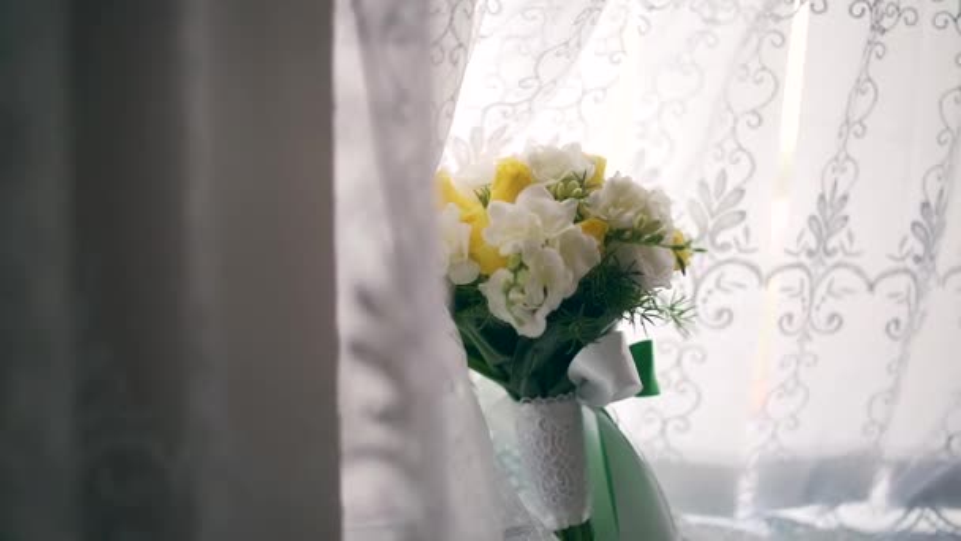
The distance between the camera and the satin bow comes out to 68.9 cm.
The direct distance between the white lace wrap at pixel 555,459 and the satin bow at pixel 614,370 works out to 9.2 cm.
Of point 195,323 and the white lace wrap, the one farther from the camera is the white lace wrap.
The estimated distance from point 602,79 to point 786,241 is 24.1 cm.
The depth at point 602,79 is 86.0 cm.
The distance between the camera and point 786,241 comes out to 89.1 cm.
